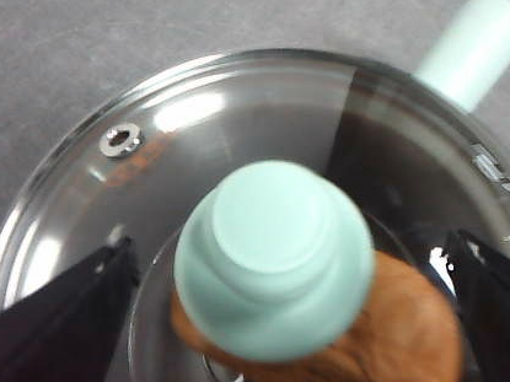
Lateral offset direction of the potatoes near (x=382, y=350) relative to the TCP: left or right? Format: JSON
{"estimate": "right"}

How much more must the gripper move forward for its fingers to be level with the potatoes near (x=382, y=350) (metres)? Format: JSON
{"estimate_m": 0.009}

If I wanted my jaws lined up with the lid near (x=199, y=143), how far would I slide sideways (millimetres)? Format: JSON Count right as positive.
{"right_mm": -32}

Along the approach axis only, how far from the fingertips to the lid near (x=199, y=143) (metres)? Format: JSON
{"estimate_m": 0.067}

